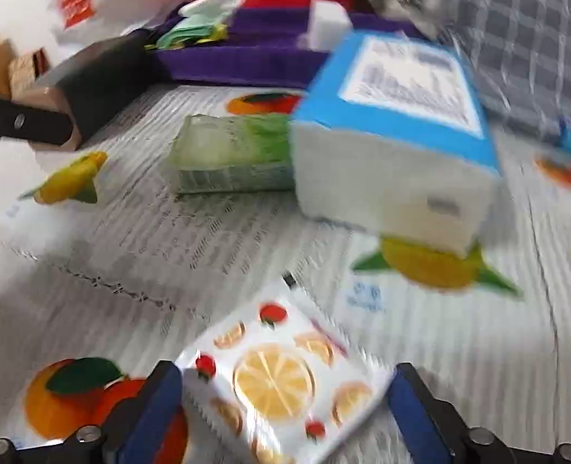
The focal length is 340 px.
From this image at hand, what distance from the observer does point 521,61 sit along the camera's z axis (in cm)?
28.9

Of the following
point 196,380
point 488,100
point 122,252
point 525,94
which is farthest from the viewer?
point 525,94

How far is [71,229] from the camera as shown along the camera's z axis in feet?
0.58

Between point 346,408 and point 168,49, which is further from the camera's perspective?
point 168,49

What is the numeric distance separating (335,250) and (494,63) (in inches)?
13.22

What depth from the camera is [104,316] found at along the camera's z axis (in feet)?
0.45

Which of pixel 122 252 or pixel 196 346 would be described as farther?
pixel 122 252

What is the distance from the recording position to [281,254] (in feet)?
0.51

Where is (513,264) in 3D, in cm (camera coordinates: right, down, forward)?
(11.9, 1.3, 14.8)

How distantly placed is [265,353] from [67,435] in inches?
3.63

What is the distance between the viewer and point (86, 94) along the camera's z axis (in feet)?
0.75

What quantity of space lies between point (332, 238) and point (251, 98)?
0.17 m

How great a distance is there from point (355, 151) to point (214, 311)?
0.09 m

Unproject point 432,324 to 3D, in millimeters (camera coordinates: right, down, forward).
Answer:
(61, 37, 128)

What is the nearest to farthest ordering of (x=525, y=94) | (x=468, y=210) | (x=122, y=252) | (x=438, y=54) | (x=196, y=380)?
(x=196, y=380) < (x=468, y=210) < (x=122, y=252) < (x=438, y=54) < (x=525, y=94)

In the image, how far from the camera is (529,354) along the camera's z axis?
114 millimetres

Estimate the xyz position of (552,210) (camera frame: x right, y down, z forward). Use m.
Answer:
(0.179, -0.022, 0.176)

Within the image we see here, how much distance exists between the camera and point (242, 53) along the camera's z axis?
264mm

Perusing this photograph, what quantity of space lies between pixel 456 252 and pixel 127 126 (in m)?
0.26

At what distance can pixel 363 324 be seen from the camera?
12.9 centimetres

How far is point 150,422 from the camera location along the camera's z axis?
0.255 feet

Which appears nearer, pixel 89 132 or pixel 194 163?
pixel 194 163

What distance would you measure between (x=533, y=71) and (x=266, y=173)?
369mm
